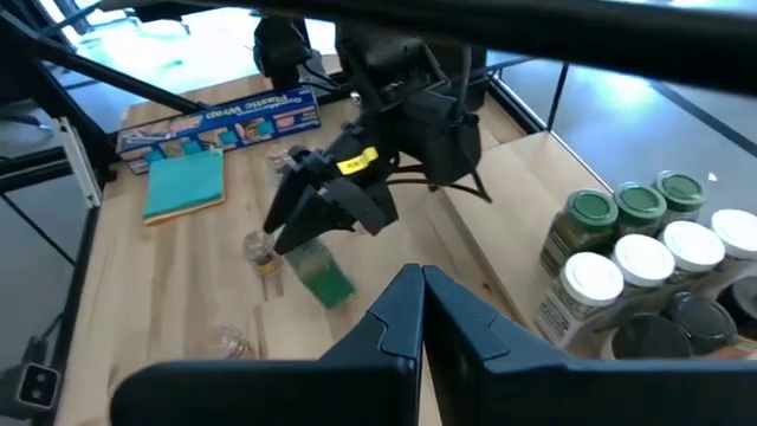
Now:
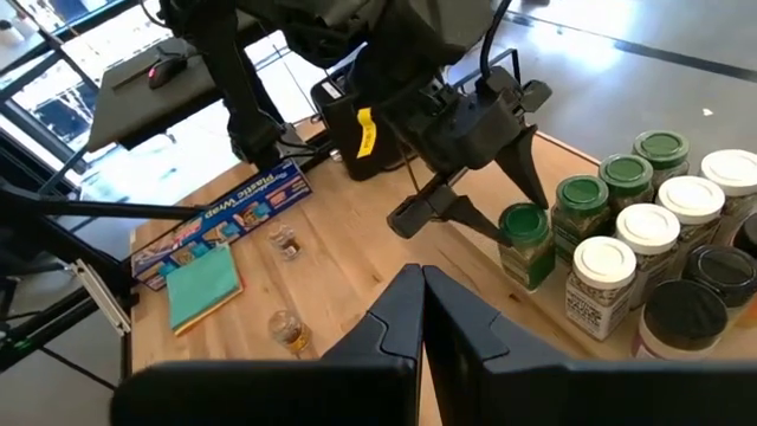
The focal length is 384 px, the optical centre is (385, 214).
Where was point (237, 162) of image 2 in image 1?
[253, 73]
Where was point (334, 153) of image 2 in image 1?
[354, 95]
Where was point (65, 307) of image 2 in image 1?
[37, 161]
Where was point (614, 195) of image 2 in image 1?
[620, 220]
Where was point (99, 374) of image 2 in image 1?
[57, 238]
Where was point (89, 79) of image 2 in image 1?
out of view
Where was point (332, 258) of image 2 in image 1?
hidden
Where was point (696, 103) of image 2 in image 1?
[707, 163]
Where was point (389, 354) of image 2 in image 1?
on the gripper
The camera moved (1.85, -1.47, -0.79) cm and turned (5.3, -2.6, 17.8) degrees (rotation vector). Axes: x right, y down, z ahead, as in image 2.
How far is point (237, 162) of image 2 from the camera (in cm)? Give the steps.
In image 1: (253, 73)
Lens distortion: small
Corrected for the turn = (253, 73) rotated by (-5.3, 2.6, -17.8) degrees = (245, 156)
Disparity in x = 245 - 237 = 8 px, too small to triangulate
Depth ≈ 90.8 cm
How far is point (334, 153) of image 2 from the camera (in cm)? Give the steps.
In image 1: (354, 95)
Lens distortion: small
Corrected for the turn = (354, 95) rotated by (-5.3, 2.6, -17.8) degrees = (343, 145)
Disparity in x = 343 - 334 = 9 px, too small to triangulate
Depth ≈ 79.5 cm
